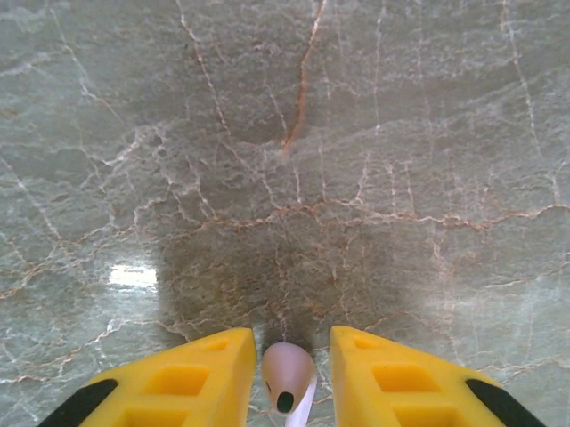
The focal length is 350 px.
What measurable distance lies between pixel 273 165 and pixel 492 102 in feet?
0.167

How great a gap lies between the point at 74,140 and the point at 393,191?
0.230 ft

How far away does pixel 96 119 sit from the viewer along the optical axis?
0.070 m

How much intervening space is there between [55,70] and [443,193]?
0.284 feet

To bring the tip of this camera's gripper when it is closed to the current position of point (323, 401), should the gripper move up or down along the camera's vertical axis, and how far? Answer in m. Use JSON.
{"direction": "down", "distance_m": 0.021}

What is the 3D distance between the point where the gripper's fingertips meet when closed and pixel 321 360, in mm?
11

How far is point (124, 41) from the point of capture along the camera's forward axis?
2.59 inches

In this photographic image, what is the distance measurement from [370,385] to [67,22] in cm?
8.6

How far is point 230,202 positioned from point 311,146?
22mm

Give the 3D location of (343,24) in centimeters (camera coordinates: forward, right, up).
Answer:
(6.9, 1.1, 3.7)

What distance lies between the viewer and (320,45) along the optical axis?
7.0 centimetres

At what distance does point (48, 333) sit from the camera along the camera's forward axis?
0.278ft

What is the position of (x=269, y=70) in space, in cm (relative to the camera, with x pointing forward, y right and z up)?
(7.0, -0.4, 2.8)

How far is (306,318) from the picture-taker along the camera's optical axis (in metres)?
0.091

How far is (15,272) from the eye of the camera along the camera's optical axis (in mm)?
79

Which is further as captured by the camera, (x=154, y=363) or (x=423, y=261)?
(x=423, y=261)

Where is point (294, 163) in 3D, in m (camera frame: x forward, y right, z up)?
(0.077, 0.001, 0.010)

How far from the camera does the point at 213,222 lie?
3.14 inches

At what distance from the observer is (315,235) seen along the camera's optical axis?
0.274 ft

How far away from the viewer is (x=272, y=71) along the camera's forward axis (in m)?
0.070

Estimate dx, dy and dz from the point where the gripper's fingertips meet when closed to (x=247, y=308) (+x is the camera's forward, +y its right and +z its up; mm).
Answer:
(-5, -11, 10)

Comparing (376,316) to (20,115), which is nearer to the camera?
(20,115)

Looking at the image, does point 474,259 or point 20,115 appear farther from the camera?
point 474,259

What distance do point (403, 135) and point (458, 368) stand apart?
0.049 metres

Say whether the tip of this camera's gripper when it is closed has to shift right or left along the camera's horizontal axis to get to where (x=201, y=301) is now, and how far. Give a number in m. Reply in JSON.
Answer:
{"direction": "left", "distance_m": 0.022}
